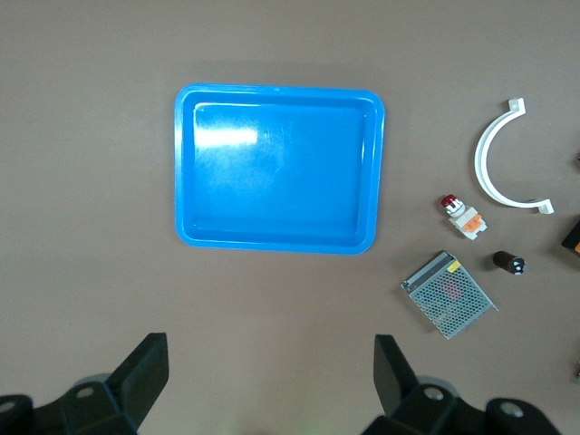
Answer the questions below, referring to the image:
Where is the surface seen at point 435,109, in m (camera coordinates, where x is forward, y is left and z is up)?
(0.575, -0.235, 0.185)

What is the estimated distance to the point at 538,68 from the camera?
1.839ft

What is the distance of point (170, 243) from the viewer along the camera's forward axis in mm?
620

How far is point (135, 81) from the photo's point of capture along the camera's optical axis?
1.891 feet

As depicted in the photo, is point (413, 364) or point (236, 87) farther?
point (413, 364)

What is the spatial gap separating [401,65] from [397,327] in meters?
0.452

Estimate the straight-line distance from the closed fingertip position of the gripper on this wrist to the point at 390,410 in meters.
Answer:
0.068

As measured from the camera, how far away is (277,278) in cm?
62.7

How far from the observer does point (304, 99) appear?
559 millimetres

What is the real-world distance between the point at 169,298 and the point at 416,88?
55.9cm

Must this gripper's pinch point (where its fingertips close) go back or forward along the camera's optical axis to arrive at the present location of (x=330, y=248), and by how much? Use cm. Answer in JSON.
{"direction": "forward", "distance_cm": 42.7}

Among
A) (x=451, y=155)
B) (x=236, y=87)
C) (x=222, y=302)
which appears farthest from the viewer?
(x=222, y=302)

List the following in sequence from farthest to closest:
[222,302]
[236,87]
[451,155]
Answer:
1. [222,302]
2. [451,155]
3. [236,87]

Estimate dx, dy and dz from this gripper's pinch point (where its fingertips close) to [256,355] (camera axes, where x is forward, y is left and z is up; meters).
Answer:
(0.488, 0.057, -0.188)

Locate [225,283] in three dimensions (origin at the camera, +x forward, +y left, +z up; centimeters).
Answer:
(63.0, 12.1, -11.1)

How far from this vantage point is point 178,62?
1.871 ft

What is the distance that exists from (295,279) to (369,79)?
360 millimetres

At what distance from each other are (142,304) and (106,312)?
0.234 feet

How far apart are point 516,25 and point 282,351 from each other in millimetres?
672

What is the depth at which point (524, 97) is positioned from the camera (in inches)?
22.38

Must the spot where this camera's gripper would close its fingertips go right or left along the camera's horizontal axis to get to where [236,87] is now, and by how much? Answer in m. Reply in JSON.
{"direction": "left", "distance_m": 0.079}

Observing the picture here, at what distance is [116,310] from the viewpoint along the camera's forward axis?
0.643 meters

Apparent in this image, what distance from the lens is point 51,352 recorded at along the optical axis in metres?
0.659

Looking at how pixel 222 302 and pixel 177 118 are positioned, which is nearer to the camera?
pixel 177 118

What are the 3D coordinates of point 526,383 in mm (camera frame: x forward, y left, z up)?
(652, -437, -304)

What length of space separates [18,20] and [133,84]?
0.204 metres

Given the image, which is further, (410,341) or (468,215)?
(410,341)
